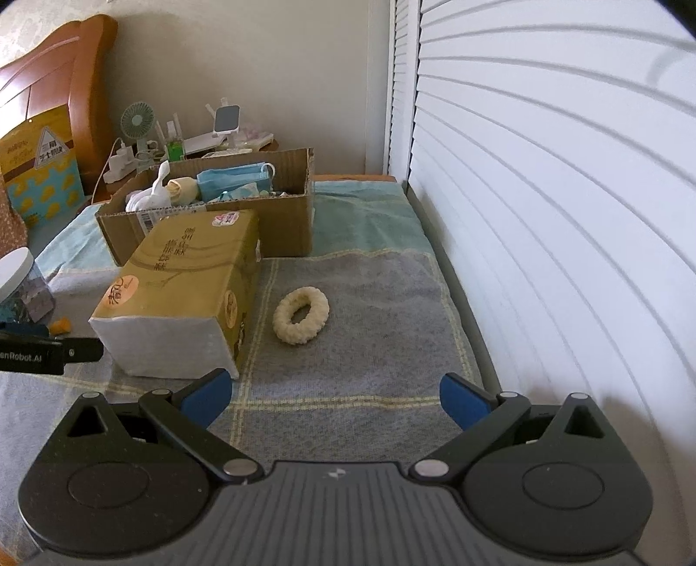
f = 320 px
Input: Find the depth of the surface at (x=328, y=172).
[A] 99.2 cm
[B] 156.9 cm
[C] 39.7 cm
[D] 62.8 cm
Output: A
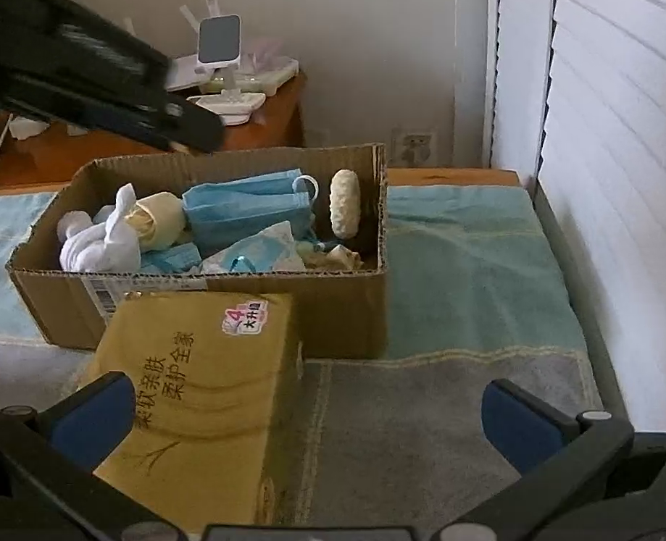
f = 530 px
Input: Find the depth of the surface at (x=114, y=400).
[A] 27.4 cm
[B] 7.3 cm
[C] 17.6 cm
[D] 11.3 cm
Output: D
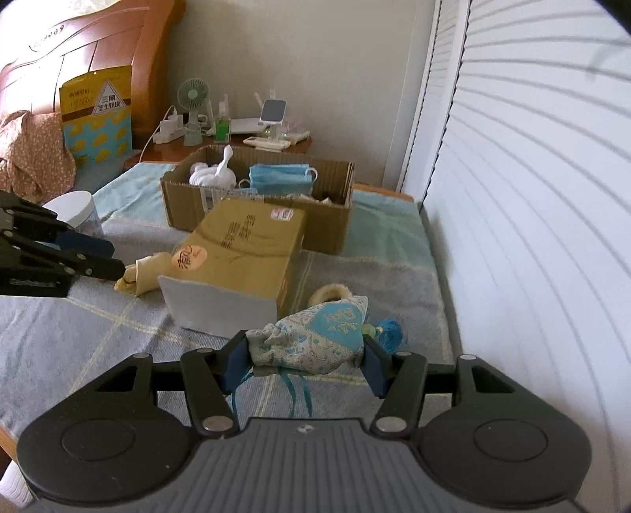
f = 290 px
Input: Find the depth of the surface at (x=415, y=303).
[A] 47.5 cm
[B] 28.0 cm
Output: B
